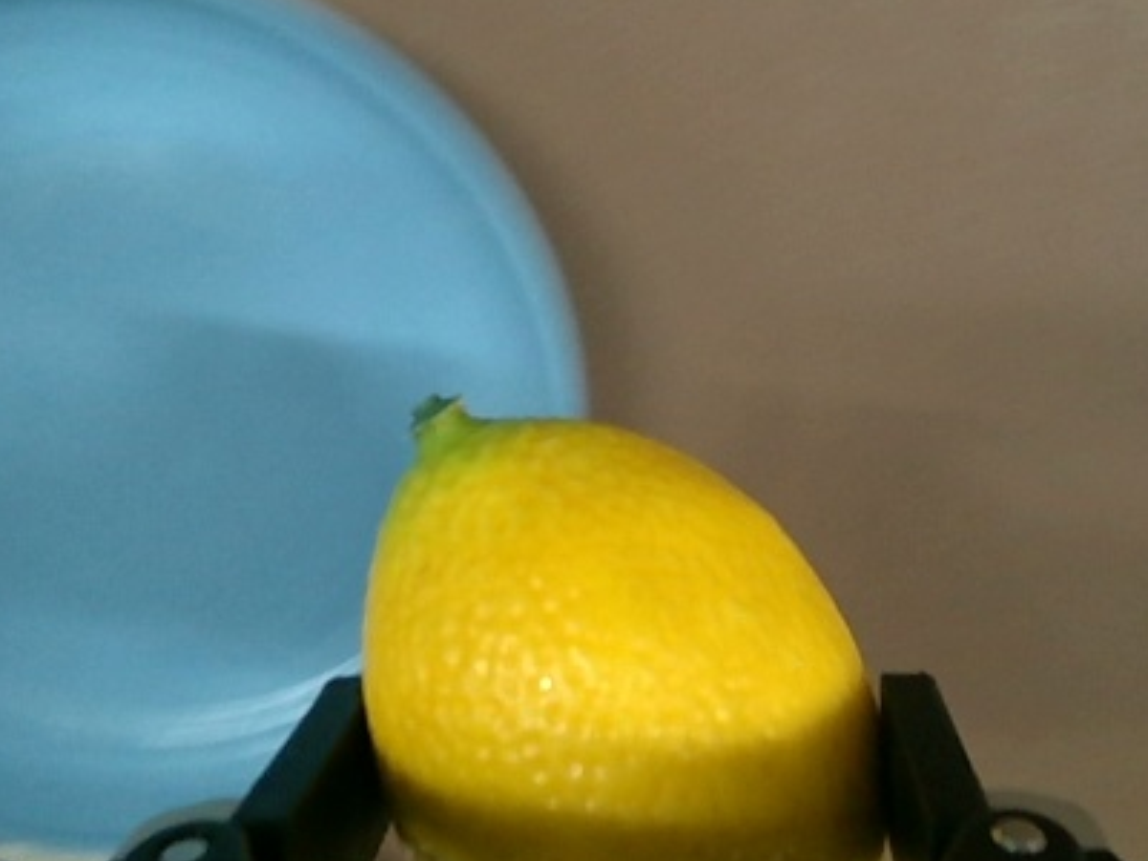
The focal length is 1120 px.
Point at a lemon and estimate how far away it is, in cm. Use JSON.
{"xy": [621, 695], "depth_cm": 13.1}
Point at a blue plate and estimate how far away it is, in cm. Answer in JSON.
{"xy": [142, 245], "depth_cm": 24.2}
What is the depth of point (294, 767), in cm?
12.8
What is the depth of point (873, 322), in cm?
26.5
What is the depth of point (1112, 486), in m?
0.279
